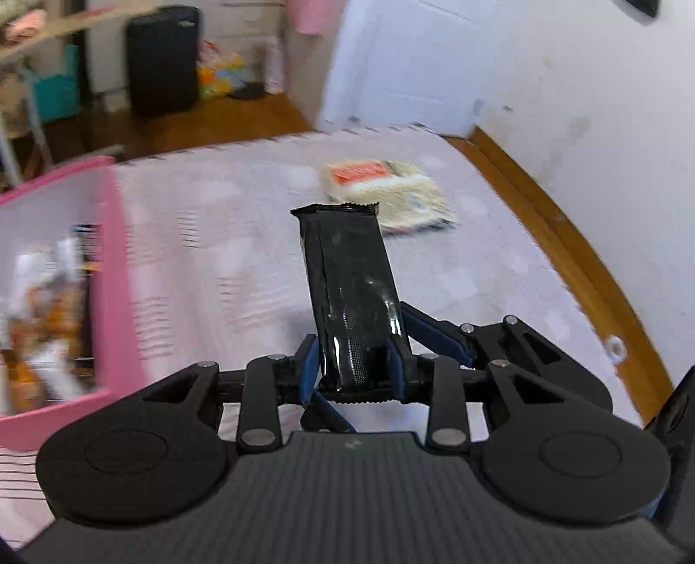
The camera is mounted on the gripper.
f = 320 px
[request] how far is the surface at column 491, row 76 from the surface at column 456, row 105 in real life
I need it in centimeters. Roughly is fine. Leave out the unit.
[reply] 29
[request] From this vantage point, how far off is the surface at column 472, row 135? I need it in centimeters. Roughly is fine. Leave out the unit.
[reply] 181
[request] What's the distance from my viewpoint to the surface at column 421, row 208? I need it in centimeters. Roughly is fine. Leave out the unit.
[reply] 46
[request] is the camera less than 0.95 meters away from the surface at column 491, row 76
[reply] No.
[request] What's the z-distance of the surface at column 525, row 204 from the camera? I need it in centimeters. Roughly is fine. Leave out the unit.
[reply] 157
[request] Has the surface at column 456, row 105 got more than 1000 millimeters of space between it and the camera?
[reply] Yes.
